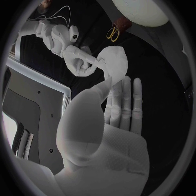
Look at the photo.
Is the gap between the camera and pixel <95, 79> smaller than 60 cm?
no
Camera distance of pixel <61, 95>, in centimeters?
about 136.6 cm
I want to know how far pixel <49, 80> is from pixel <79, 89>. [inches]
about 38.2 in
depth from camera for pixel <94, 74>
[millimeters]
about 948 mm
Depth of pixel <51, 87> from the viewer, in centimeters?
about 118.5 cm
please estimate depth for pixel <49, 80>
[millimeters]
about 1179 mm
